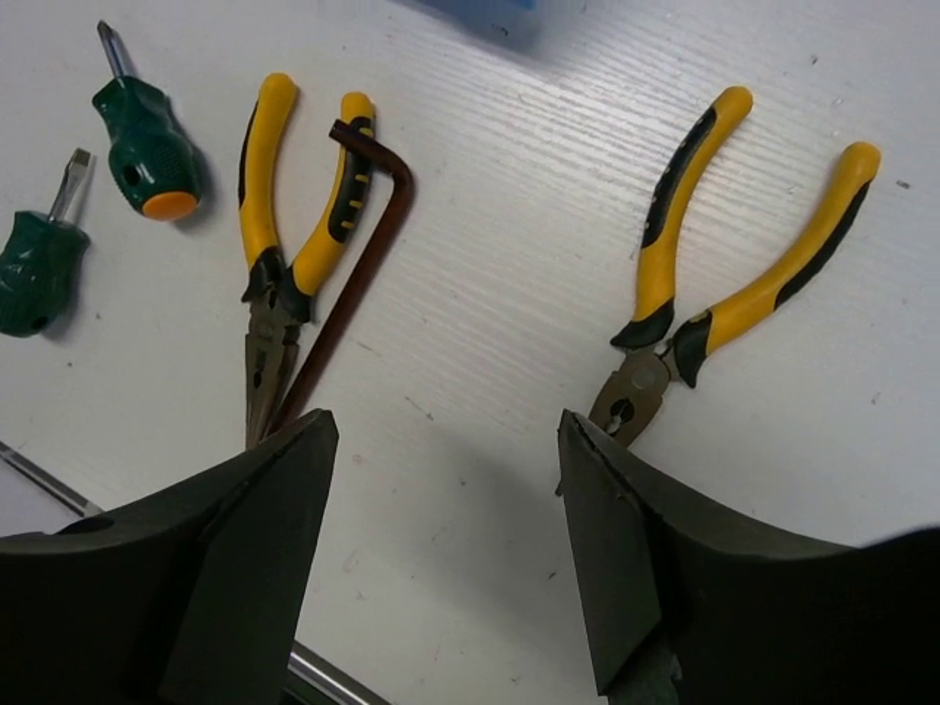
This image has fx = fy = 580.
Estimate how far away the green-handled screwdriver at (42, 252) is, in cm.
28.0
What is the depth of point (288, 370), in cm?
26.0
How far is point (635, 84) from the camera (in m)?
0.207
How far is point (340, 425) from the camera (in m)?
0.262
